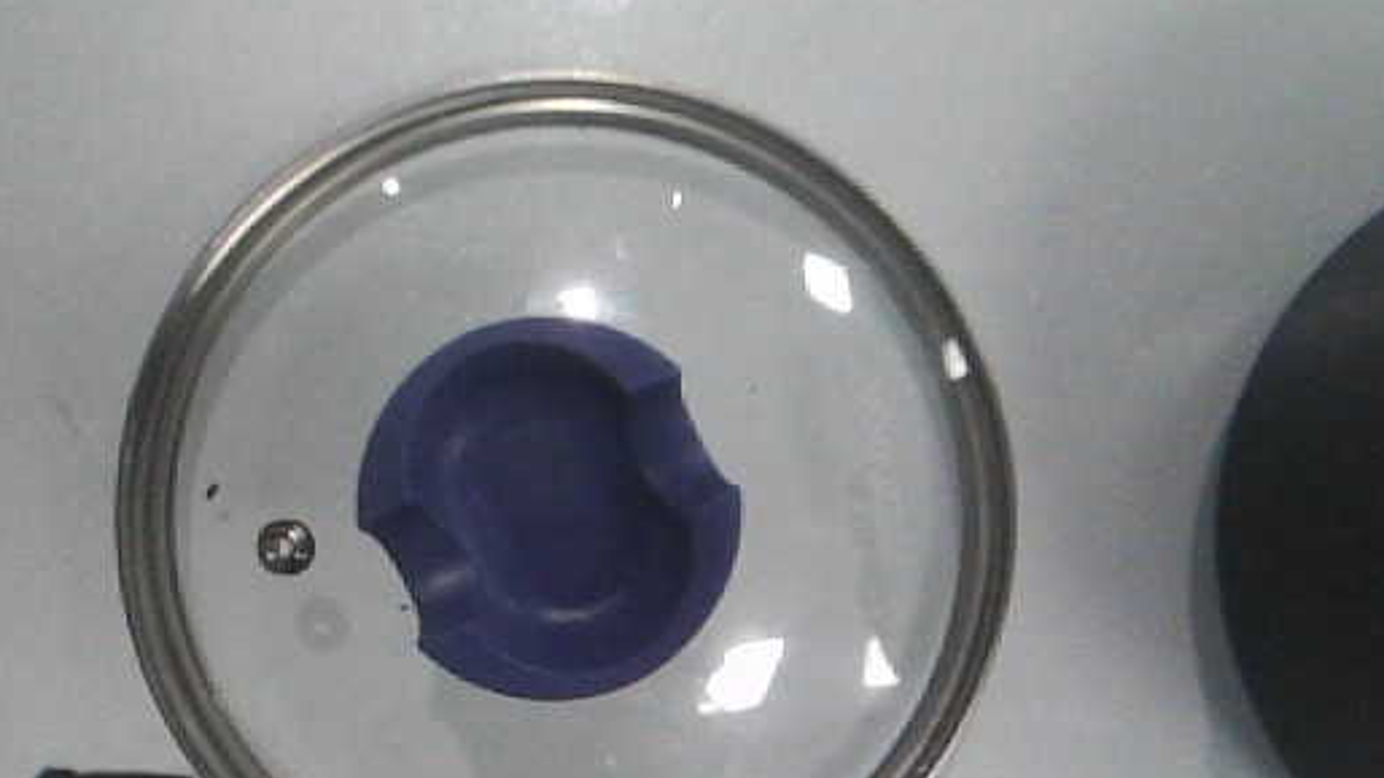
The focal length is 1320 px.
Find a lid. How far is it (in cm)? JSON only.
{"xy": [564, 499], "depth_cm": 21.2}
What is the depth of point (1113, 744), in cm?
26.3
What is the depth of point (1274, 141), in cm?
26.5
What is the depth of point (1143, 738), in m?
0.263
